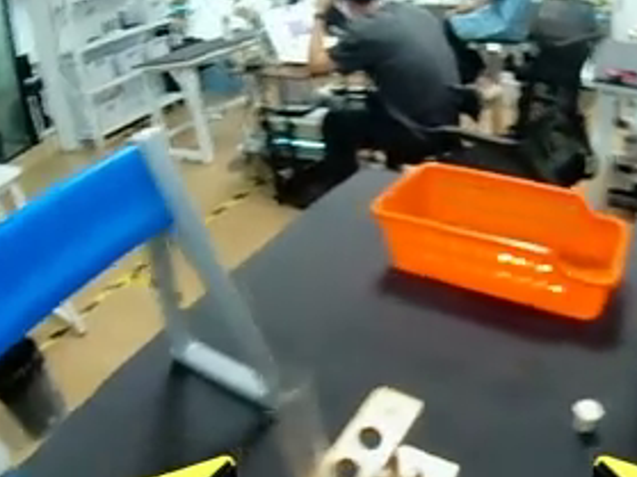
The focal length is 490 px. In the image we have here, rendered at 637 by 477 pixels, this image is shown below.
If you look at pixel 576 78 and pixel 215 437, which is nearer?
pixel 215 437

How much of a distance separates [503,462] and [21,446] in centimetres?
173.7

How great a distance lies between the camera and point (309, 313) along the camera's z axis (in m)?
0.57

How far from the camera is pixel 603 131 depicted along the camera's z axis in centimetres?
154.5

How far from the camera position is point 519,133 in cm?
133.3

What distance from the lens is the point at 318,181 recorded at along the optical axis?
8.667 ft

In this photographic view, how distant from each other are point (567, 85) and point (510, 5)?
802 millimetres

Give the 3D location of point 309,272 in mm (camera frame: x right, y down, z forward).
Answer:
(-12, 45, 638)

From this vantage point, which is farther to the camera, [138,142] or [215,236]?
[215,236]

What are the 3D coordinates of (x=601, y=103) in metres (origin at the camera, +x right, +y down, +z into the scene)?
(0.988, -0.516, 1.487)

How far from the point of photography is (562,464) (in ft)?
1.12

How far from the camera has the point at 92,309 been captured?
204.0 cm

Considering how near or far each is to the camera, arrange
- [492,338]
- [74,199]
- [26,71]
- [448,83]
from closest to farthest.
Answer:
[74,199], [492,338], [448,83], [26,71]

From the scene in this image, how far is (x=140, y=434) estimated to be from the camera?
0.45m

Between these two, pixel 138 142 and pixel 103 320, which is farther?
pixel 103 320

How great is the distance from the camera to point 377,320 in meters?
0.54

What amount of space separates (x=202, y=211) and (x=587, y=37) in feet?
6.81

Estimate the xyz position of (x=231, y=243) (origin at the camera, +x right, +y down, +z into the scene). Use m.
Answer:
(-0.418, 0.017, 2.310)

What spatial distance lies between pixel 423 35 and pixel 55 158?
3974 millimetres

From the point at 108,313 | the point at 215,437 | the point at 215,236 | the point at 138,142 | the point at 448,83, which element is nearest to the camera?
the point at 138,142

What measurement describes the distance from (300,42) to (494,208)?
1.78 metres

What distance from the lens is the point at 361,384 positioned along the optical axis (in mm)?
464

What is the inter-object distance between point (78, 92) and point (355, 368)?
176.74 inches
